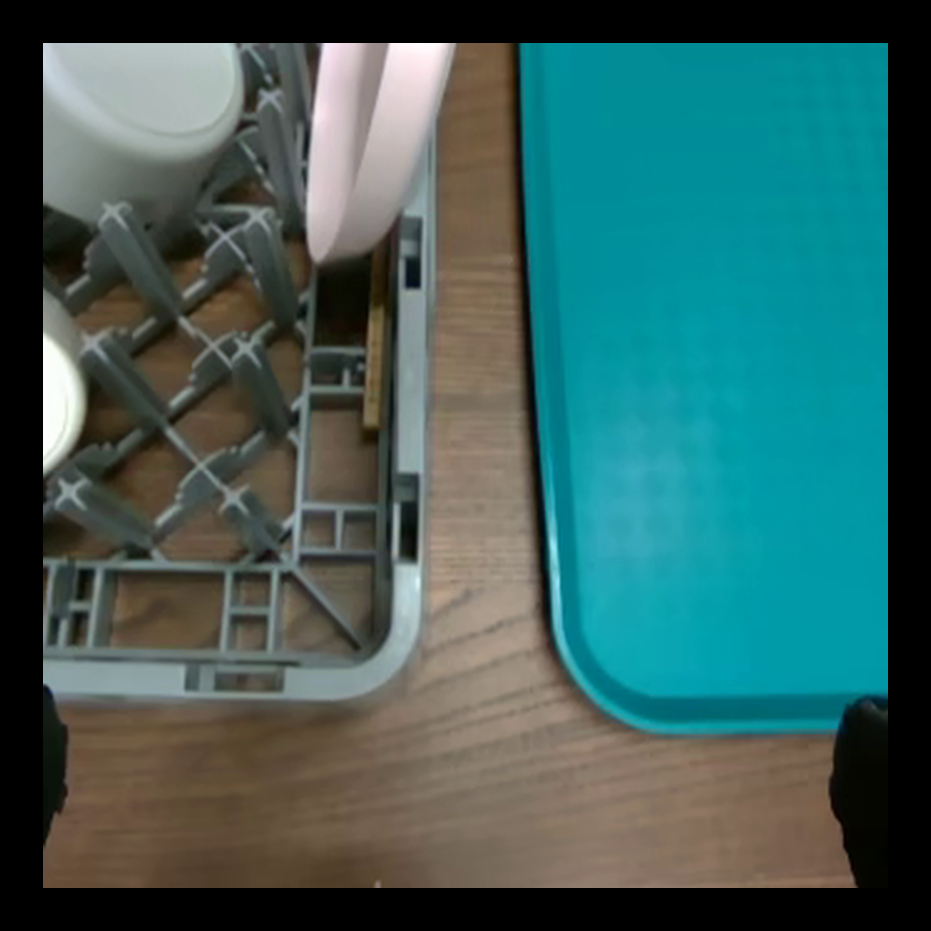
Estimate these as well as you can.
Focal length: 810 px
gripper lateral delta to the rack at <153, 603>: left by 126 mm
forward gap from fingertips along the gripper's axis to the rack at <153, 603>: 204 mm
